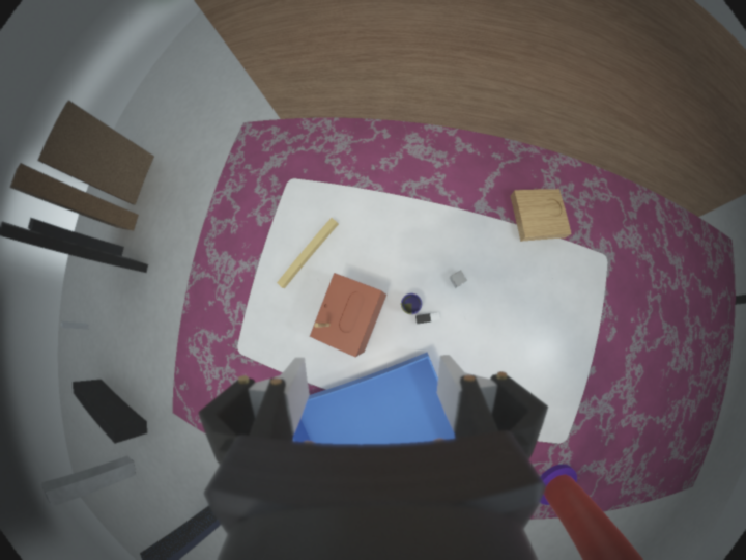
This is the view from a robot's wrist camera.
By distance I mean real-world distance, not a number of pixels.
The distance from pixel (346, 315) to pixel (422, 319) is 123 millimeters.
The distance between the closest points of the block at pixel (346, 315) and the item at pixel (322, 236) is 78 millimeters.
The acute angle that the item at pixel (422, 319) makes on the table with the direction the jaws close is 7°.
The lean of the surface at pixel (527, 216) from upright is 90°.
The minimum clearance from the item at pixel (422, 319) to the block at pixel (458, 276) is 49 millimeters.
